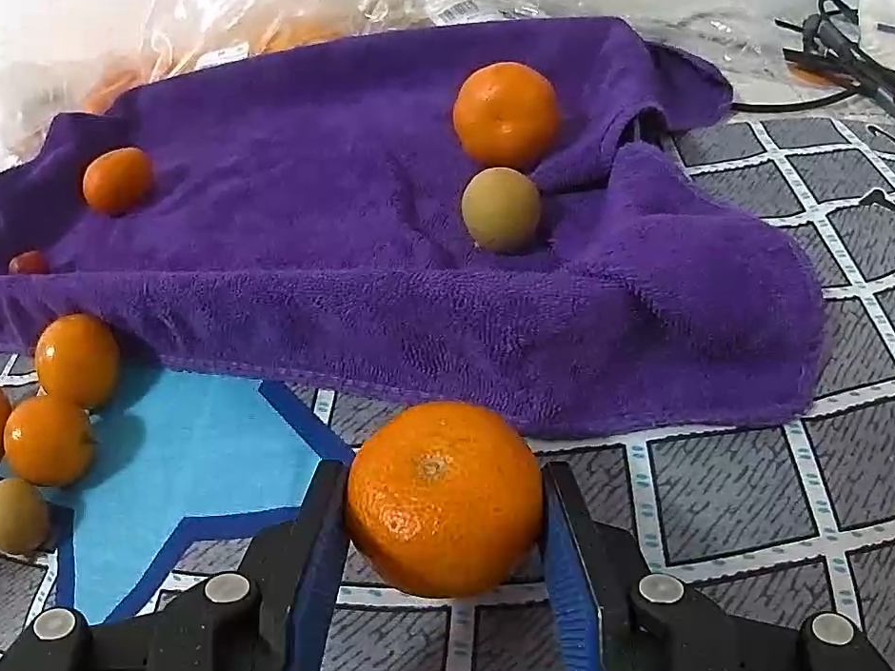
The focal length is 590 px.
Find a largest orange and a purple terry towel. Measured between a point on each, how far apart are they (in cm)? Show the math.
Largest orange: at (445, 489), depth ≈ 10.1 cm
Purple terry towel: at (297, 241), depth ≈ 22.2 cm
Offset across the image ≈ 8.4 cm
Depth offset = 22.2 - 10.1 = 12.1 cm
Straight-line distance = √(offset across the image² + depth offset²) = √(8.4² + 12.1²) = 14.7 cm
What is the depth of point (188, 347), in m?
0.18
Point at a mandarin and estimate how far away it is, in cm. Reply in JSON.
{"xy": [504, 108], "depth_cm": 20.7}
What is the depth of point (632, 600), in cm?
7.5
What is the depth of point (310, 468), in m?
0.15
